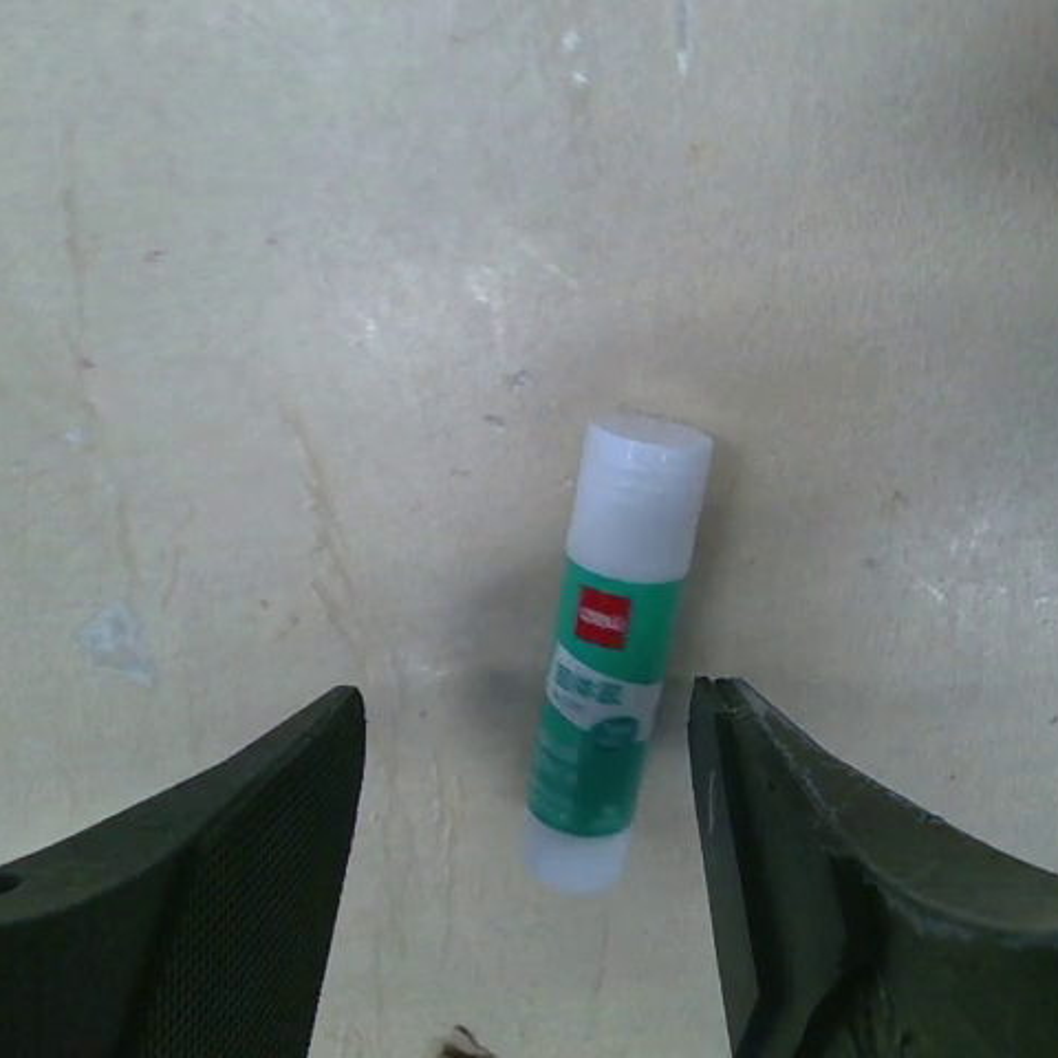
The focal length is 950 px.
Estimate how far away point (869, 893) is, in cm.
7.5
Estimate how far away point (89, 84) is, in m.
0.152
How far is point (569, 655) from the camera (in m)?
0.154
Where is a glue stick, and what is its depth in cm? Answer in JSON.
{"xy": [644, 452], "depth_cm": 14.3}
